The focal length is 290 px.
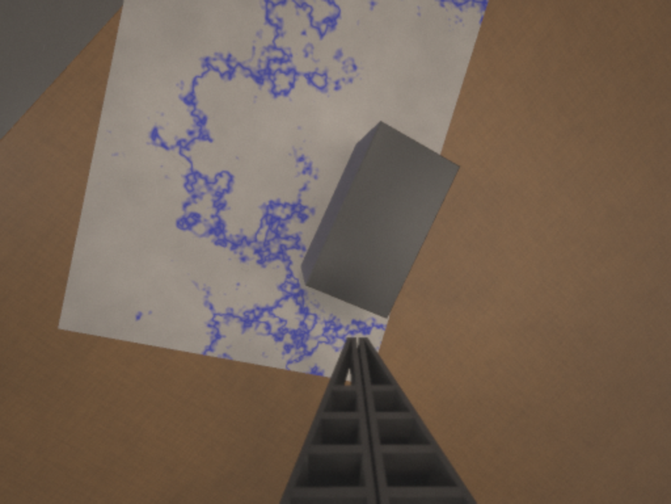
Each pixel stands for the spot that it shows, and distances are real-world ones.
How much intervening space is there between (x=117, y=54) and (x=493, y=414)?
1.202 ft

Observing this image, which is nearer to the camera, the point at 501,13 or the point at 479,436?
the point at 501,13

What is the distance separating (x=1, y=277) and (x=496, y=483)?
0.40 meters

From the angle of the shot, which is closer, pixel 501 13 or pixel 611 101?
pixel 501 13

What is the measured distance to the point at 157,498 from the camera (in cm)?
20.6

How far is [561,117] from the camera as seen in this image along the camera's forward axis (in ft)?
0.71

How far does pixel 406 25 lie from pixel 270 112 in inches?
4.15

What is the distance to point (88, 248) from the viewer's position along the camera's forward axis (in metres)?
0.18

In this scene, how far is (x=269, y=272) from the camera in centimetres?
19.6

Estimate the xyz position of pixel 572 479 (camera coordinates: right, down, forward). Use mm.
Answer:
(220, 212, 270)

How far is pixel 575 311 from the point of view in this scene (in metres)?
0.24

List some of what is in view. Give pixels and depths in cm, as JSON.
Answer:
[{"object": "box", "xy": [378, 219], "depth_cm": 14.8}]

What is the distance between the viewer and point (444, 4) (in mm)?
190

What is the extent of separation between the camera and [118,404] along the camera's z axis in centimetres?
19.3

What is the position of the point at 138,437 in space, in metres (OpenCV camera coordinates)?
(-0.135, 0.127, 0.198)

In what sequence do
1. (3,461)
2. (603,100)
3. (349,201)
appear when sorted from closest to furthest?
(349,201), (3,461), (603,100)

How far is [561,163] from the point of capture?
221mm

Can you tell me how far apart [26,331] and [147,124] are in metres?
0.15
